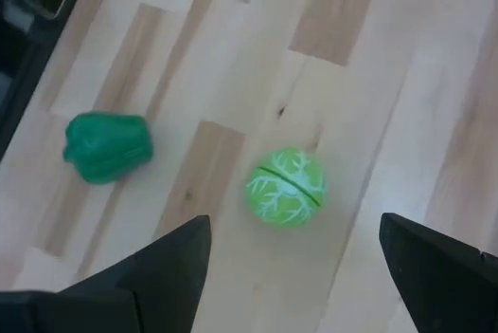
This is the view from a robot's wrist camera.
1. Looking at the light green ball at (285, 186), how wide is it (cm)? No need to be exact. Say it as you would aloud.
five centimetres
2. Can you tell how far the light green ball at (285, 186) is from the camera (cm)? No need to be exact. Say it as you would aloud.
eighteen centimetres
